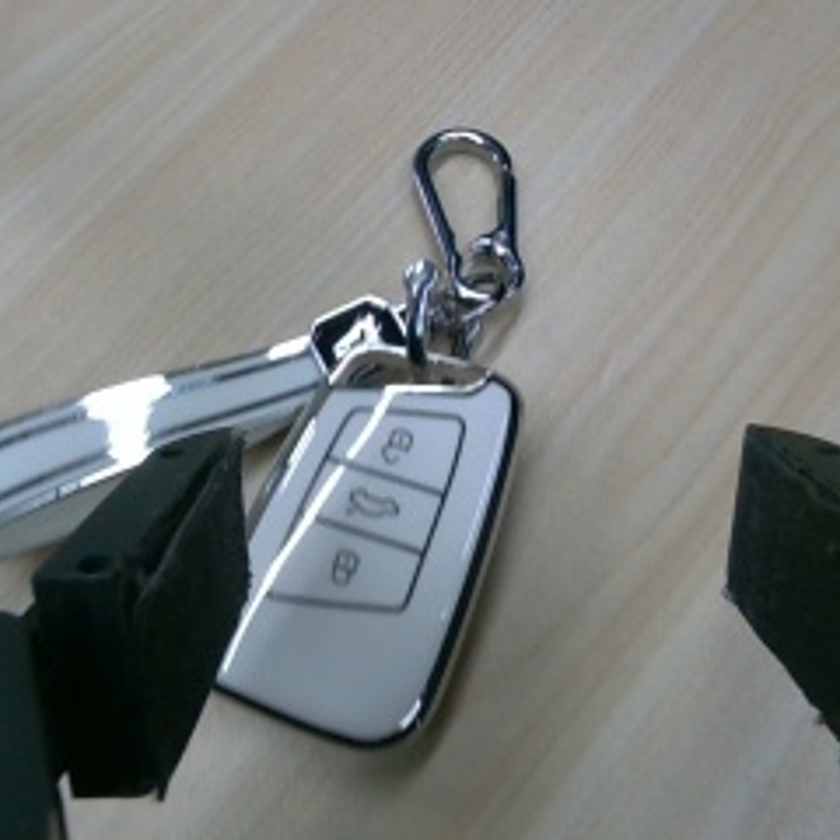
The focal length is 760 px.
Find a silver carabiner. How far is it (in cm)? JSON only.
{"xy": [484, 278], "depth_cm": 15.6}
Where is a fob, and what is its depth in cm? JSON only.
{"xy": [383, 498], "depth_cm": 12.5}
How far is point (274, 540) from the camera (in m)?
0.125
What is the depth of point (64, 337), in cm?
15.8
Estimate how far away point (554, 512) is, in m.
0.142
